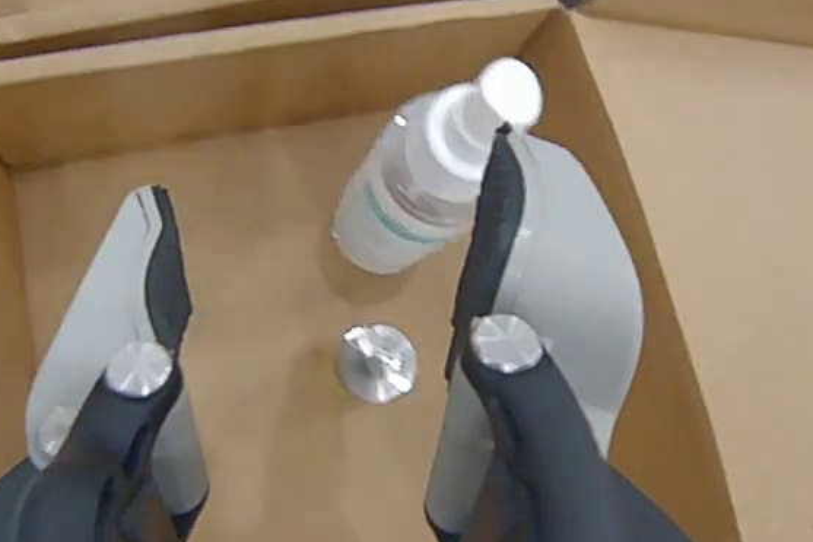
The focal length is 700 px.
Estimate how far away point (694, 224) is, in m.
0.246
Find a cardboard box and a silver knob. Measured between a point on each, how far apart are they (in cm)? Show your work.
Cardboard box: at (799, 355), depth ≈ 25.4 cm
Silver knob: at (375, 361), depth ≈ 22.4 cm
Offset across the image ≈ 16.1 cm
Depth offset = 25.4 − 22.4 = 3.0 cm
Total distance = √(offset across the image² + depth offset²) = √(16.1² + 3.0²) = 16.4 cm
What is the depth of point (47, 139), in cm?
25.3
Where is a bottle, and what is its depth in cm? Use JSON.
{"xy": [419, 178], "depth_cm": 18.7}
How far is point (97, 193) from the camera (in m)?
0.273
